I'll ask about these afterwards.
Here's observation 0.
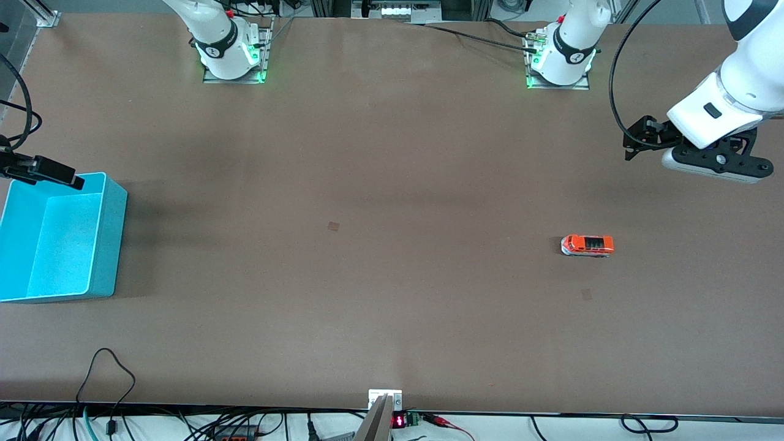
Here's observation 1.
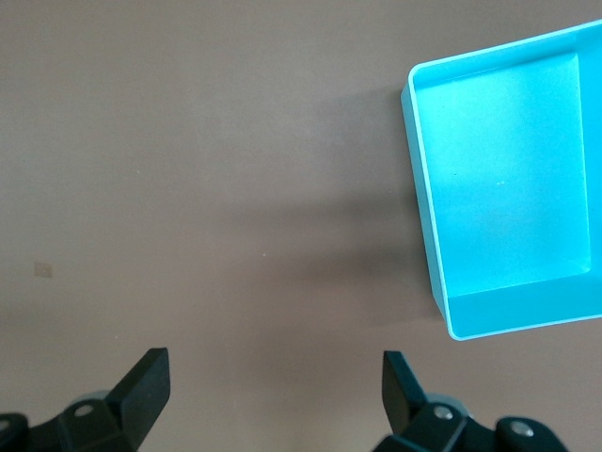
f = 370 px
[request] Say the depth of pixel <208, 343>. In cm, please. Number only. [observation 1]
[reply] 57.0
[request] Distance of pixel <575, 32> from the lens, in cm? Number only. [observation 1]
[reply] 37.2
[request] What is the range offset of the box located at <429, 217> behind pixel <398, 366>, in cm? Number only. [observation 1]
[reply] 28.3
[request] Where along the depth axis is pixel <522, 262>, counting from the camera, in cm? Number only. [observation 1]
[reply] 51.0
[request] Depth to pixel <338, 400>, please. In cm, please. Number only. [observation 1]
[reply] 57.5
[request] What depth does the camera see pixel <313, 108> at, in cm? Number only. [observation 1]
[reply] 48.8
